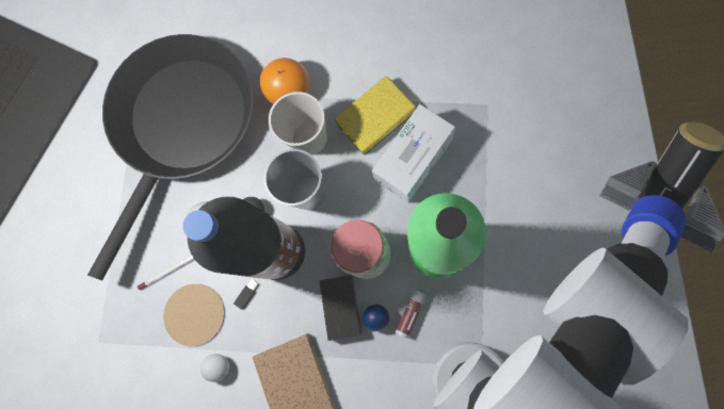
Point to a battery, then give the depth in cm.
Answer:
[411,313], 78.8 cm

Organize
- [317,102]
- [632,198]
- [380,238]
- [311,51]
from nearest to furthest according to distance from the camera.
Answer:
[632,198], [380,238], [317,102], [311,51]

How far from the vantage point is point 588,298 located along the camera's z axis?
0.43 meters

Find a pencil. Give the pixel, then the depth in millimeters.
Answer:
(165, 273), 849 millimeters

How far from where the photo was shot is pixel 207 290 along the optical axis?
842 mm

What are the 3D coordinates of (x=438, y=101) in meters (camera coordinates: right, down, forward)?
(0.125, -0.168, 0.862)

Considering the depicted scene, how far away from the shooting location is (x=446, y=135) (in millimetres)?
782

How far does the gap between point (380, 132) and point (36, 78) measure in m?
0.59

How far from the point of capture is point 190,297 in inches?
33.17

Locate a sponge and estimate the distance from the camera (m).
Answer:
(374, 115), 0.840 m

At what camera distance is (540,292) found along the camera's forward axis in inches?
31.30

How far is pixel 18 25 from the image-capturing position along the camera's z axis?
947 mm

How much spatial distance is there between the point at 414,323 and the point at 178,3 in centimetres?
67.1

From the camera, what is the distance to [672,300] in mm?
773

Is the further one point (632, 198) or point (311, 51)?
point (311, 51)

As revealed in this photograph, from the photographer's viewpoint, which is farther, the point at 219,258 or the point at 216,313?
the point at 216,313

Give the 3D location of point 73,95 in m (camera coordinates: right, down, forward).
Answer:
(-0.477, -0.181, 0.913)

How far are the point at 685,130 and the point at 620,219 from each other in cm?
24.2

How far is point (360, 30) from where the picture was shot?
0.90m

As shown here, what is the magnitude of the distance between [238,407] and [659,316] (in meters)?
0.61

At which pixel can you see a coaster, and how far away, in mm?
[193, 314], 837 mm
